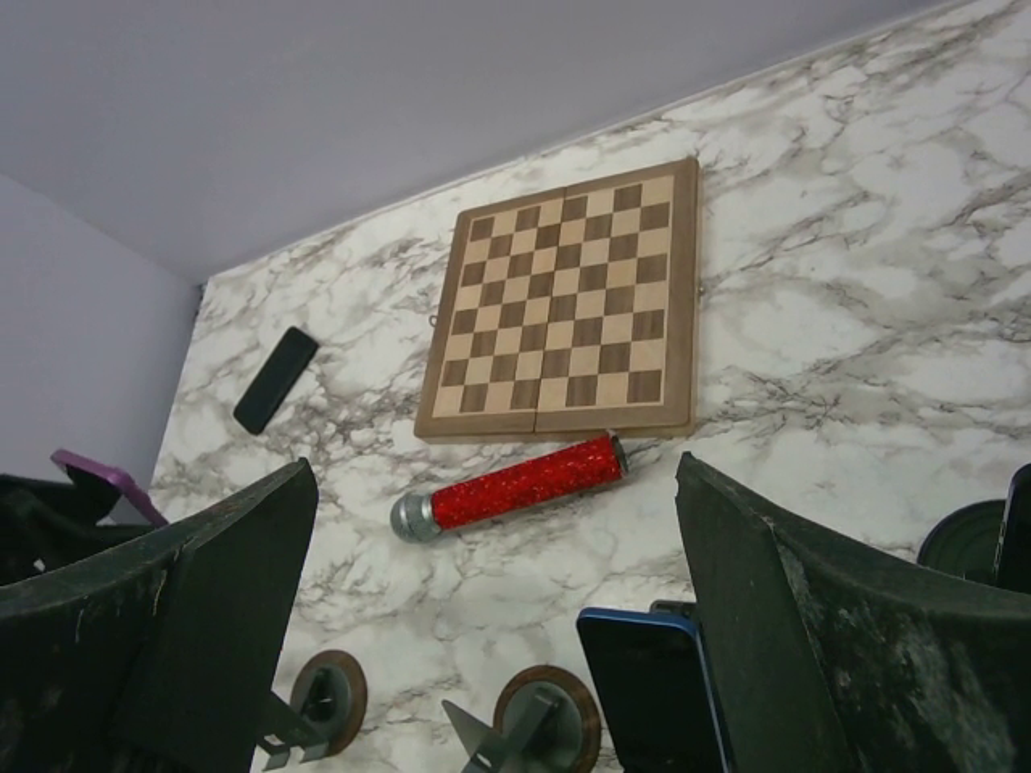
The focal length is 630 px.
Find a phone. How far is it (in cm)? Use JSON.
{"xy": [295, 350], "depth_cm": 83.5}
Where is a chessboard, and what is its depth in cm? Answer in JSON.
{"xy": [564, 337], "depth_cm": 62.2}
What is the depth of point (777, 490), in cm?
49.7
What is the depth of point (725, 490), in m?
0.12
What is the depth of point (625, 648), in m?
0.36
